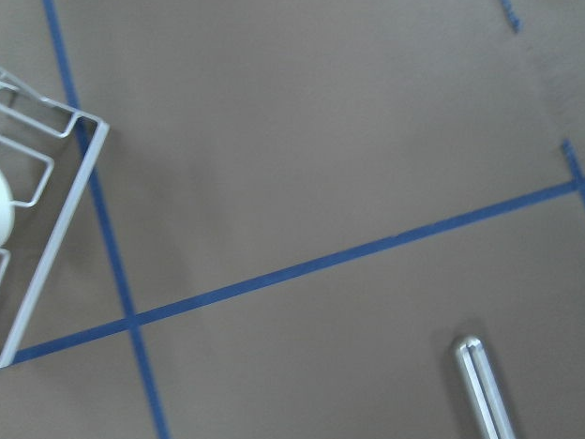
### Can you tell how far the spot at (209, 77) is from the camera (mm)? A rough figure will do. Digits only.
393

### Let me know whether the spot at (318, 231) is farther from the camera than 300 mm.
yes

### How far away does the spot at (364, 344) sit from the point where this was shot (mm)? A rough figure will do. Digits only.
357

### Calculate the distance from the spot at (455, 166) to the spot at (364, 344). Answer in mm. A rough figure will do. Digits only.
170

